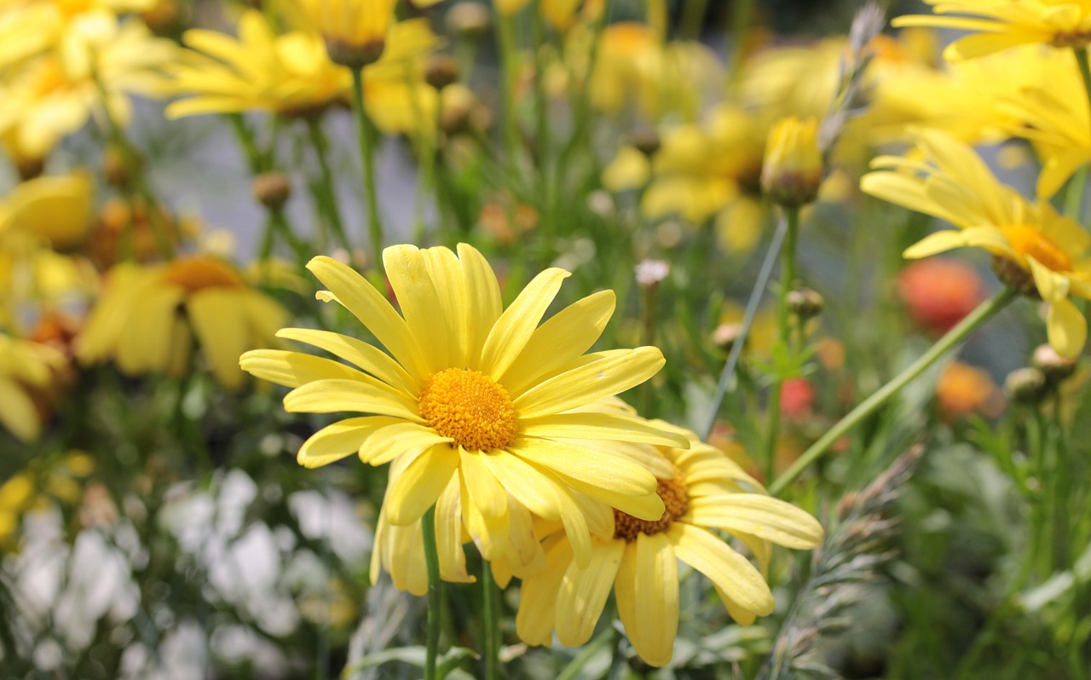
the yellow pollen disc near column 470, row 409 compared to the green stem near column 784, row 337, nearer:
The yellow pollen disc
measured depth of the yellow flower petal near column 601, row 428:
22.2 centimeters
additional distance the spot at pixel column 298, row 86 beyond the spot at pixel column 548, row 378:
10.2 centimeters
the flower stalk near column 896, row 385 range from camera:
25.4 centimeters
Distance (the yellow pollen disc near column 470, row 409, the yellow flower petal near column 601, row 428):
1.9 centimeters
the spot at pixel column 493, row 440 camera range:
22.3 centimeters
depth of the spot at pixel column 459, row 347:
23.7 centimeters
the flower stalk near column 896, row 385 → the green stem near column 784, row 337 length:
2.9 centimeters
